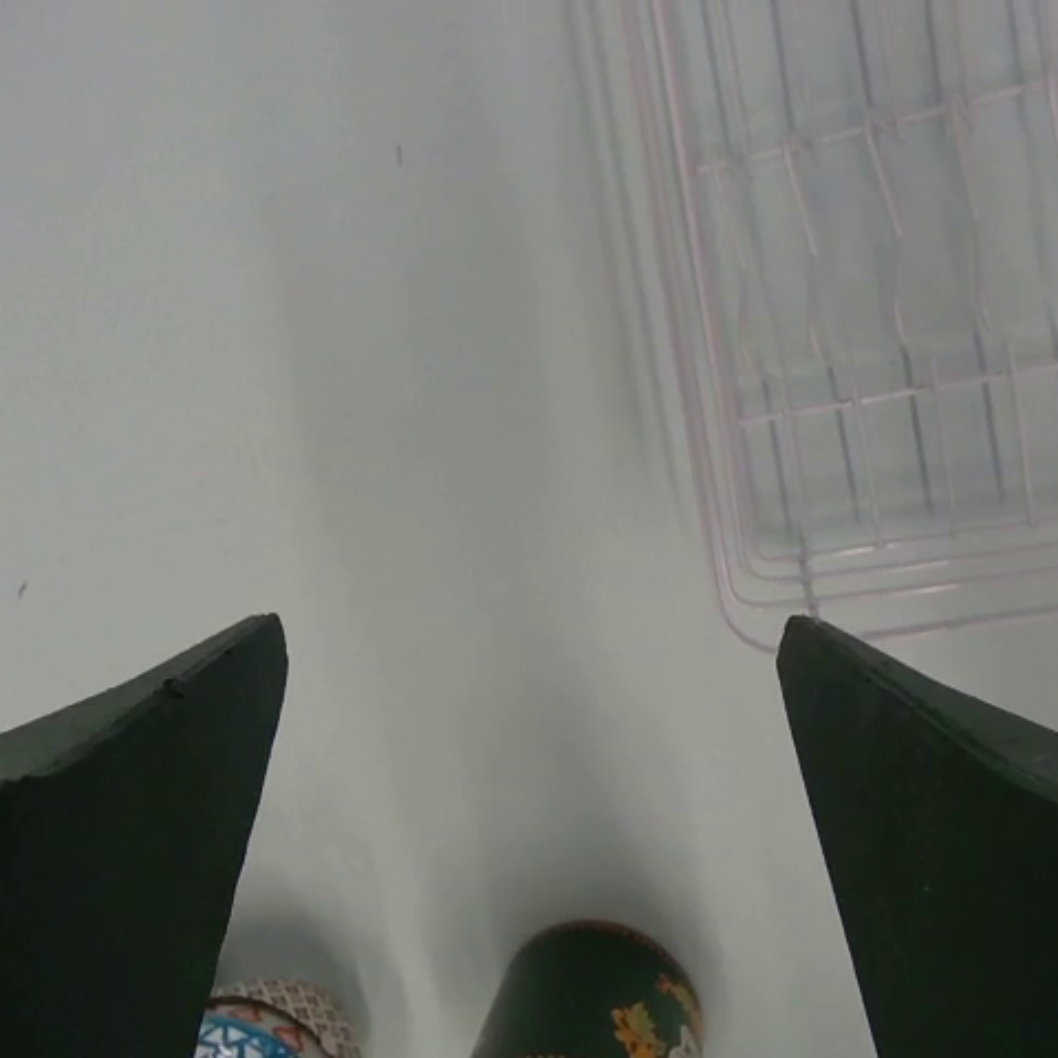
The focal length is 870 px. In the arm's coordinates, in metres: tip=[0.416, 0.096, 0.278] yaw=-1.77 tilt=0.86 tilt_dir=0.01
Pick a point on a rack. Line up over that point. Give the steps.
Rack: pixel (946, 287)
Where the gripper would land: (658, 529)
Error right in the picture ~ 0.122 m
Error up in the picture ~ 0.103 m
Picture right, in the arm's axes = (cos(yaw), sin(yaw)) = (cos(-1.77), sin(-1.77)) = (-0.198, -0.980)
Picture up, in the arm's axes = (-sin(yaw), cos(yaw)) = (0.980, -0.198)
Move = error right * picture right + error up * picture up = 0.122 * (-0.198, -0.980) + 0.103 * (0.980, -0.198) = (0.077, -0.140) m
Target = tip + move = (0.416, 0.096) + (0.077, -0.140) = (0.493, -0.044) m
Length of the move = sqrt(0.077**2 + (-0.140)**2) = 0.160 m
Lined up before the move (within 0.02 m)? 0.160 >= 0.02, so no
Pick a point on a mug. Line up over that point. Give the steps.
Mug: pixel (594, 995)
Where the gripper would land: (658, 529)
Error right in the picture ~ -0.021 m
Error up in the picture ~ -0.199 m
Picture right, in the arm's axes = (cos(yaw), sin(yaw)) = (cos(-1.77), sin(-1.77)) = (-0.198, -0.980)
Picture up, in the arm's axes = (-sin(yaw), cos(yaw)) = (0.980, -0.198)
Move = error right * picture right + error up * picture up = -0.021 * (-0.198, -0.980) + (-0.199) * (0.980, -0.198) = (-0.191, 0.060) m
Target = tip + move = (0.416, 0.096) + (-0.191, 0.060) = (0.225, 0.156) m
Length of the move = sqrt((-0.191)**2 + 0.060**2) = 0.200 m
Lined up before the move (within 0.02 m)? 0.200 >= 0.02, so no
